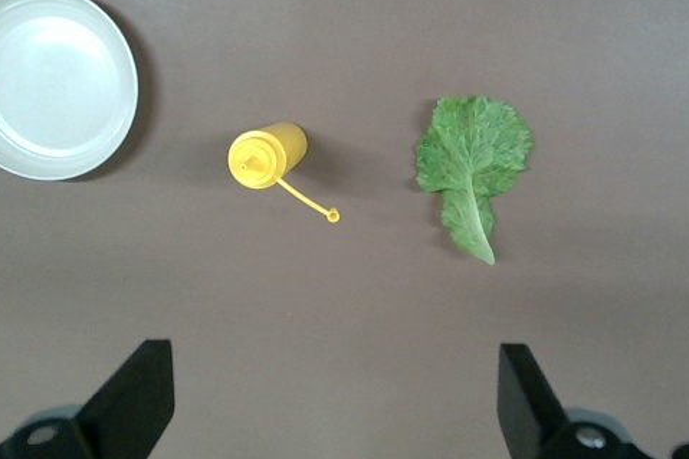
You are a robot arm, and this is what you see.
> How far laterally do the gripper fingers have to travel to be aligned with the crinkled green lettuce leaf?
11.2 cm to the right.
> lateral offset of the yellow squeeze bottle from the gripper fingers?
7.4 cm to the left.
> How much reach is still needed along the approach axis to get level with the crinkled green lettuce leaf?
41.0 cm.
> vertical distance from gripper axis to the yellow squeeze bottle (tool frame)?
2.5 cm up.
